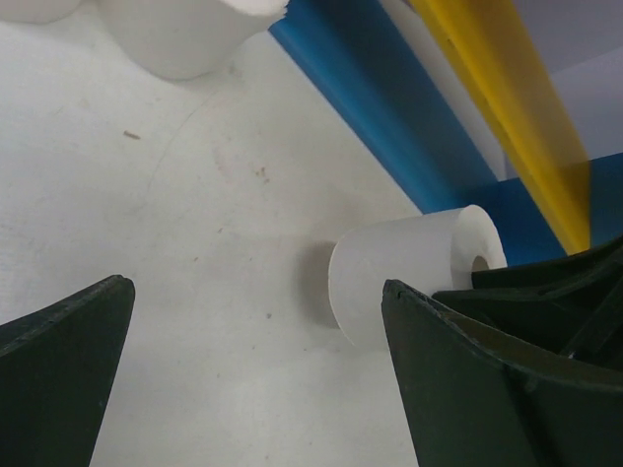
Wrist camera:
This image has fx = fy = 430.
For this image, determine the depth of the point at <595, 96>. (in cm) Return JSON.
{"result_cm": 82.5}
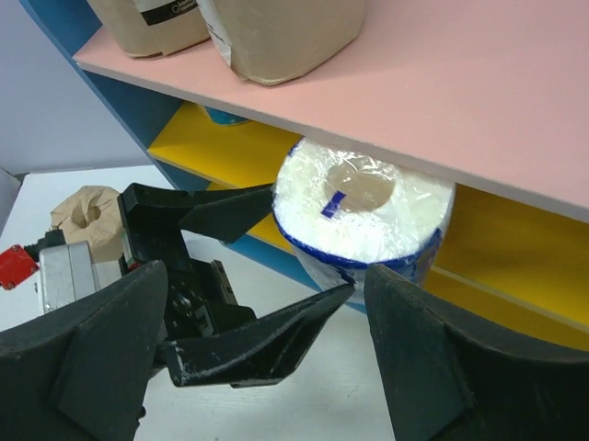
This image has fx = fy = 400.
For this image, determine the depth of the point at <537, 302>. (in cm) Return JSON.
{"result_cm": 29.6}
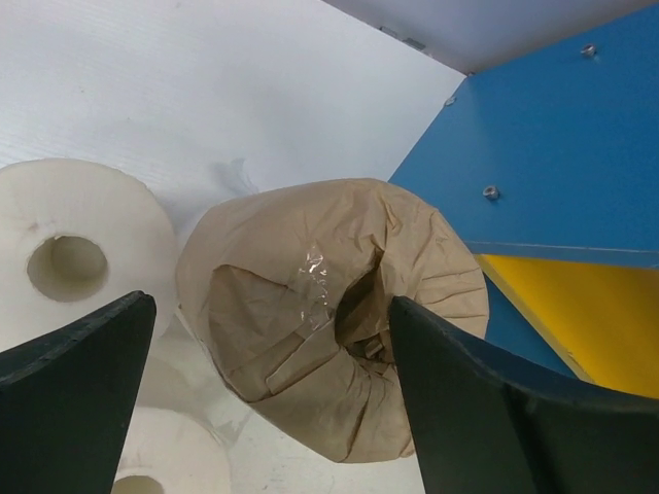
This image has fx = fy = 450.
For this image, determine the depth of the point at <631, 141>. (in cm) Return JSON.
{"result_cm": 23.6}
